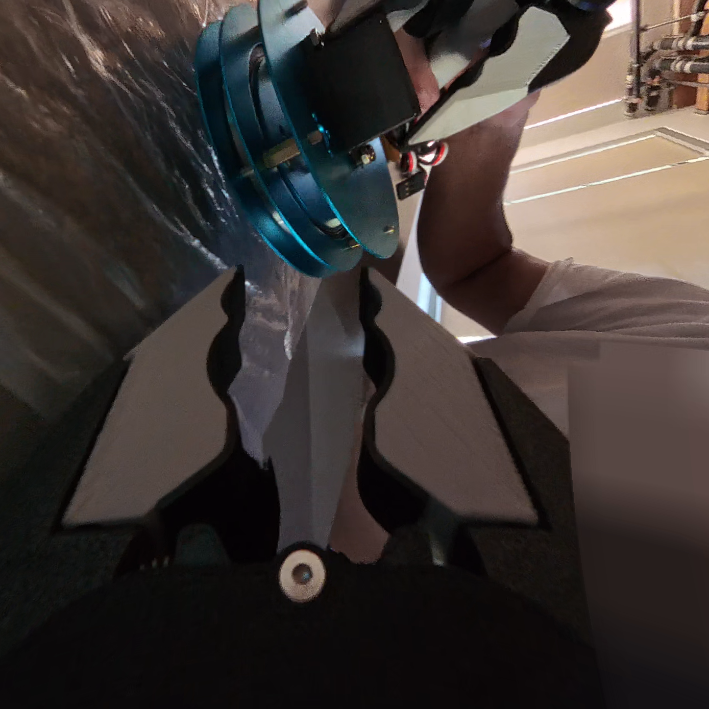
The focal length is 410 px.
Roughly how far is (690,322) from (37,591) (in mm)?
441

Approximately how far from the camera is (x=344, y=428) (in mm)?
258

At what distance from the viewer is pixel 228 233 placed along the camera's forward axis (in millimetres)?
159

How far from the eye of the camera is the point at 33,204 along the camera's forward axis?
0.280 ft

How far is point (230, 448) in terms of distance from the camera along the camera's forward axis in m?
0.07

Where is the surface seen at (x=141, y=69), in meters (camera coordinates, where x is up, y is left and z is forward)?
(0.095, 0.071, 0.119)

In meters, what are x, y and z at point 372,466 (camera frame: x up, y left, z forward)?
(-0.019, -0.002, 0.076)

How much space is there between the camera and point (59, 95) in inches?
3.64

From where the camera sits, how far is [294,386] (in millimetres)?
203

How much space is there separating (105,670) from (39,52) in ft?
0.42

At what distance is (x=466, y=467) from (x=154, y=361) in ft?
0.22

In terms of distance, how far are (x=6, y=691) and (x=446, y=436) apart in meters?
0.07

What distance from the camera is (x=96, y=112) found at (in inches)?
4.05

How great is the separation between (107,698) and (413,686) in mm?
31

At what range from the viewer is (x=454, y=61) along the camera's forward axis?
22.7 centimetres

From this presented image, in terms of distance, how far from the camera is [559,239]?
341.1 cm

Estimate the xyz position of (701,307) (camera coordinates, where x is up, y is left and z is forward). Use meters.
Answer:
(0.043, -0.283, 0.375)

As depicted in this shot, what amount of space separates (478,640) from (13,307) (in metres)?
0.10
